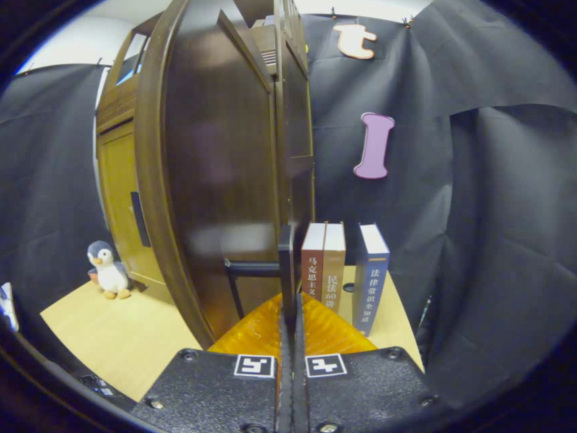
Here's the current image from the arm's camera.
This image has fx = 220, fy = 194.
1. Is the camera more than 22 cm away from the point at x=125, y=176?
Yes.
